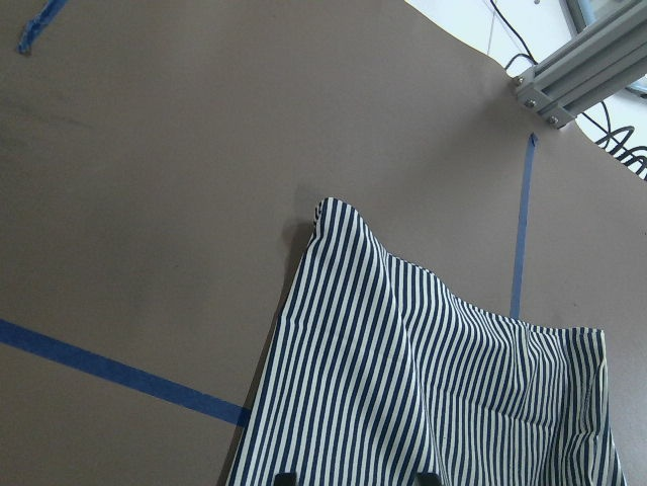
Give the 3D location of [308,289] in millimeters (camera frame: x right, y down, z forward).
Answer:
(-10, 28, 308)

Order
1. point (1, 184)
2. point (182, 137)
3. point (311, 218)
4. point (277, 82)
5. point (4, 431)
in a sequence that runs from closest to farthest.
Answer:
1. point (4, 431)
2. point (1, 184)
3. point (182, 137)
4. point (311, 218)
5. point (277, 82)

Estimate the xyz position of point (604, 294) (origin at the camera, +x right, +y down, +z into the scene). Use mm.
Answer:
(273, 47, 458)

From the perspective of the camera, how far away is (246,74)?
34.2 centimetres

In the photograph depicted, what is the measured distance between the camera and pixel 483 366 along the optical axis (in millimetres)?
354

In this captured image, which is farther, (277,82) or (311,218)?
(277,82)

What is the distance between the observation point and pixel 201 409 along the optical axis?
25.8cm

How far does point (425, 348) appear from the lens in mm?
338

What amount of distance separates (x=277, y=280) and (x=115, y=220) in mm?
103

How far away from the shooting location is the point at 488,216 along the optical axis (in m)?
0.415

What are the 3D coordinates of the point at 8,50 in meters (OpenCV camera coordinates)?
(-0.182, -0.113, 0.270)

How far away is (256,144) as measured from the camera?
1.076ft

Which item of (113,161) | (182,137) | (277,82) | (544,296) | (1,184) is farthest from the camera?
(544,296)

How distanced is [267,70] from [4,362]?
25.3cm

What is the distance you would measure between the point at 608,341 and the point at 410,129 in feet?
0.891

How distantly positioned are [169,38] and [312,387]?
0.251m

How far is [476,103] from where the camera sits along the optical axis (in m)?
0.456

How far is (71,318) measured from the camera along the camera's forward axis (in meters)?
0.243

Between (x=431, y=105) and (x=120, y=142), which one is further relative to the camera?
(x=431, y=105)

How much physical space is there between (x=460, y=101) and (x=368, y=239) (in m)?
0.206

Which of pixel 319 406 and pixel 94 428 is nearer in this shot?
pixel 94 428

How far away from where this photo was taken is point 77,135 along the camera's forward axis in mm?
273

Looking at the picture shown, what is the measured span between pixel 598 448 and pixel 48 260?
418 millimetres
